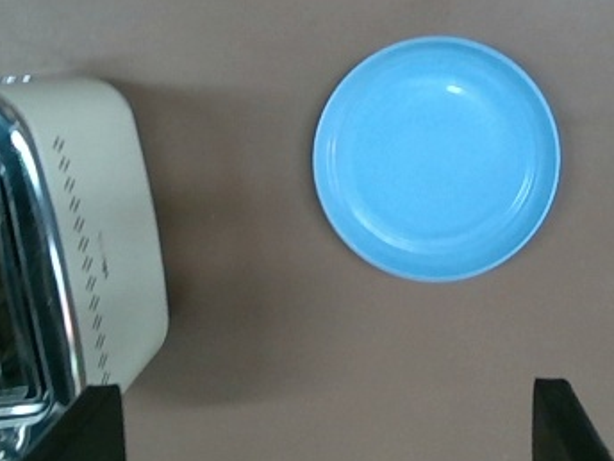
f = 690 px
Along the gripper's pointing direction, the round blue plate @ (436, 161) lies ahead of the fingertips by 41.3 centimeters.
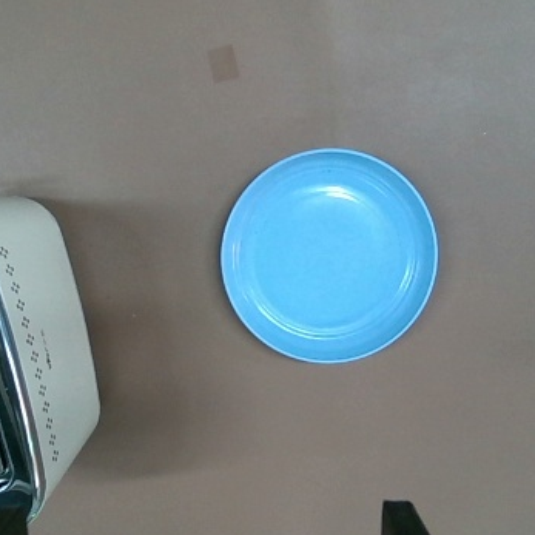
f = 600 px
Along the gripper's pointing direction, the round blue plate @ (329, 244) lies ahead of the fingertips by 40.7 centimeters.
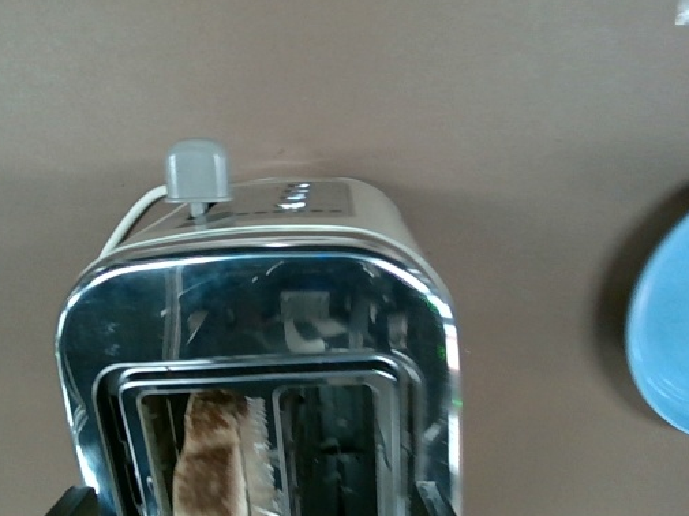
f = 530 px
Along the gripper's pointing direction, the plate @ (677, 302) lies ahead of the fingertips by 18.7 centimeters.
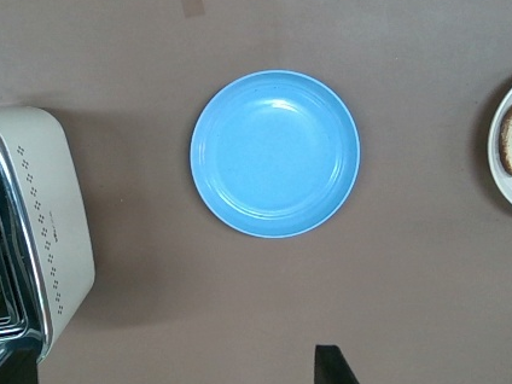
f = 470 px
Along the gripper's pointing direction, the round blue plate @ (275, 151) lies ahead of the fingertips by 40.8 centimeters.
